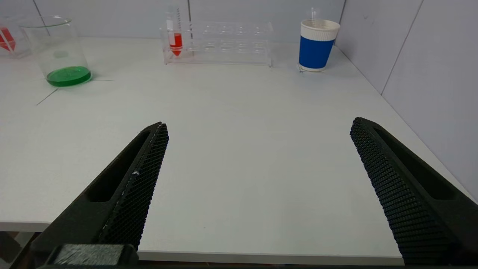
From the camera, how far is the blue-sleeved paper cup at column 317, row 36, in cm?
The camera sees the blue-sleeved paper cup at column 317, row 36 at a depth of 46.8 centimeters.
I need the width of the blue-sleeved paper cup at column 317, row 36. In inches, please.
The blue-sleeved paper cup at column 317, row 36 has a width of 2.4 inches.
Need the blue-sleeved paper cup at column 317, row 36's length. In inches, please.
The estimated length of the blue-sleeved paper cup at column 317, row 36 is 4.3 inches.
